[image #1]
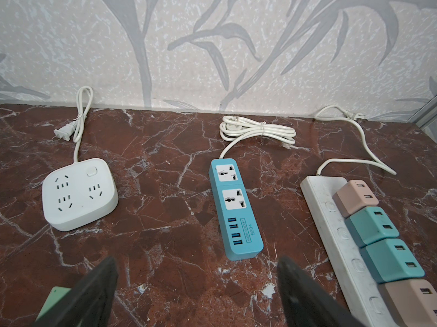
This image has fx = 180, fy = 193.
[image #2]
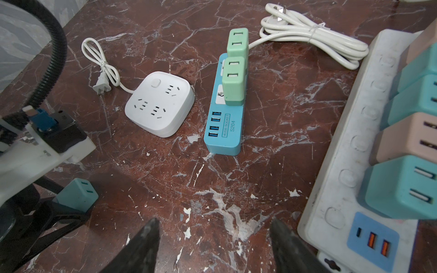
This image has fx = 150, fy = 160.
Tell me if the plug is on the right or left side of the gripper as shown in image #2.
Left.
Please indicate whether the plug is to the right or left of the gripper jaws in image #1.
Right.
